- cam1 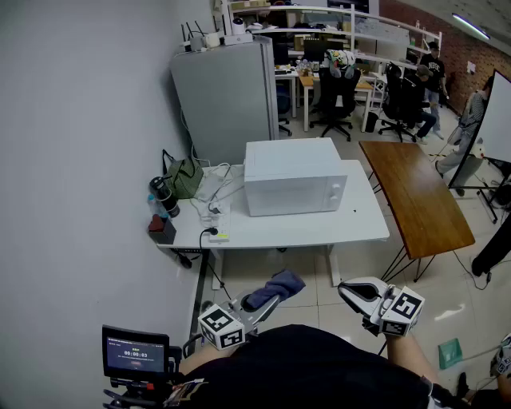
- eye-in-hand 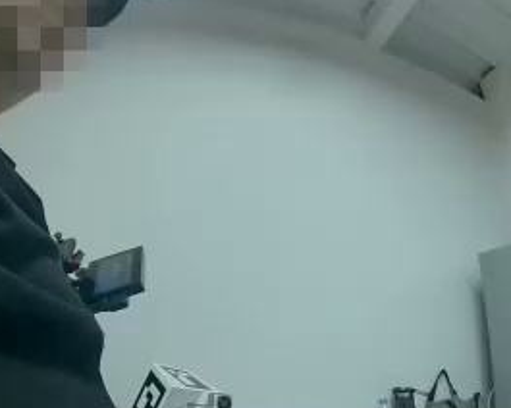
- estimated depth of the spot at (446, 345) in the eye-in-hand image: 82 cm
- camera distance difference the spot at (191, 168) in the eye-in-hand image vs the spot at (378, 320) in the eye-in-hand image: 15 cm
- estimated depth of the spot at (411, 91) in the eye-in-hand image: 139 cm
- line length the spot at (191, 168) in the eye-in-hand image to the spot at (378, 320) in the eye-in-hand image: 77 cm
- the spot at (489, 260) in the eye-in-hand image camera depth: 83 cm
